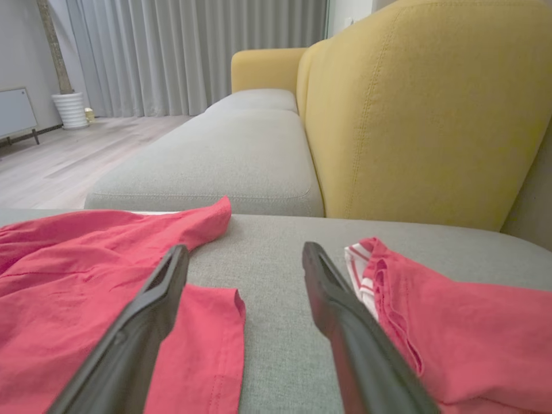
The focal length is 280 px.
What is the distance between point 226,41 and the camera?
3.395 metres

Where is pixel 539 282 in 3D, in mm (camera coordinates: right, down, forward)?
(279, 80, 319)

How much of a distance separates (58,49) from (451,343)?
4043 millimetres

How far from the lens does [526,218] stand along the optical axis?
51.3cm

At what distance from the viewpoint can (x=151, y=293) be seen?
0.251 ft

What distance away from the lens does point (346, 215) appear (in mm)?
569

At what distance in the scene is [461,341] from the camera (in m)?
0.200

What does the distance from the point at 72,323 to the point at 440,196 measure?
55.6 centimetres

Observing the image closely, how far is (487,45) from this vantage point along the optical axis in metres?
0.427

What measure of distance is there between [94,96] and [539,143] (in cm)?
434.6

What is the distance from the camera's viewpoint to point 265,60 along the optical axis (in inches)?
103.92

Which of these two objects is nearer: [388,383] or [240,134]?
[388,383]

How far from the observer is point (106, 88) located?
351.9 centimetres

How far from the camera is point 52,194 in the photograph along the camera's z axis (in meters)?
1.402

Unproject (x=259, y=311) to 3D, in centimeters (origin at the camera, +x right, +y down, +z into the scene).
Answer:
(-1.5, 9.3, 24.5)

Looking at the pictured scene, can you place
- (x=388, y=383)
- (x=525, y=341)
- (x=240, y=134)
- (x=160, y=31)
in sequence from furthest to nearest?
(x=160, y=31) → (x=240, y=134) → (x=525, y=341) → (x=388, y=383)

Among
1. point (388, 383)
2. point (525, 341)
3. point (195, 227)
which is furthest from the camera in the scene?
point (195, 227)

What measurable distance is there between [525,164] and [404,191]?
18.6 cm

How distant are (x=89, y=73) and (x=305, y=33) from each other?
2671 mm

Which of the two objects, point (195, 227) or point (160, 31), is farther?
point (160, 31)

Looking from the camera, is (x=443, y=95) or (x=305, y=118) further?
(x=305, y=118)

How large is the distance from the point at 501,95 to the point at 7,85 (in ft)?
11.544

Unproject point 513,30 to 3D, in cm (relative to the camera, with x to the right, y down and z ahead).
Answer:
(32.1, -23.9, 42.2)
